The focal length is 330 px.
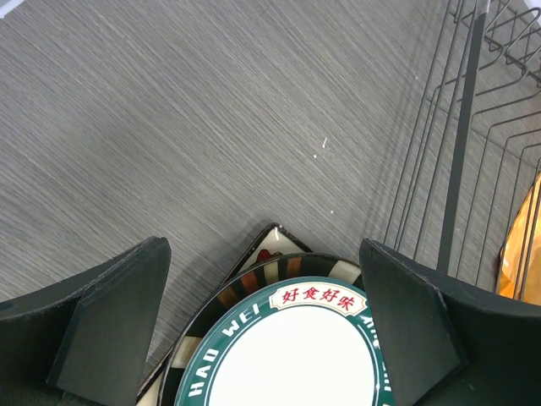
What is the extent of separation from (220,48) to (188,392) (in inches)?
10.64

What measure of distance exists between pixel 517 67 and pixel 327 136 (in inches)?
12.30

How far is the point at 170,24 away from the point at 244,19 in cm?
6.6

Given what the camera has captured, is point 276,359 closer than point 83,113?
No

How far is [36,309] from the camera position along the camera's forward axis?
6.7 cm

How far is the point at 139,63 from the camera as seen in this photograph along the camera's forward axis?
0.261m

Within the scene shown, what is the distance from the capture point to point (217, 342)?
0.234m

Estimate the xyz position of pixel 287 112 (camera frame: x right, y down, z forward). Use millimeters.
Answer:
(15, -85, 306)

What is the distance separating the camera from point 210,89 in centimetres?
28.1

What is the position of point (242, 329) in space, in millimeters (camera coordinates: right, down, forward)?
(-22, 93, 247)

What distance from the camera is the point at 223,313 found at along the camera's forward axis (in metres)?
0.239

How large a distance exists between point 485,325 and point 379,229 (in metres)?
0.281

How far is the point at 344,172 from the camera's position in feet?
1.067

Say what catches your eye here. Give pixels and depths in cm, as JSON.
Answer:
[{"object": "dish rack", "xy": [461, 151], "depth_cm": 23.7}, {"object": "square dark tray", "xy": [272, 241], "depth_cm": 27.5}]

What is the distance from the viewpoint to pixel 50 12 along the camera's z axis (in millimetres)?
241

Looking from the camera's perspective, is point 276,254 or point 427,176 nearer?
point 276,254

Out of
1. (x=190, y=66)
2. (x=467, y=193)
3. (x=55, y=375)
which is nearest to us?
(x=55, y=375)

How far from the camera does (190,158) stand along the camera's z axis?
272 millimetres
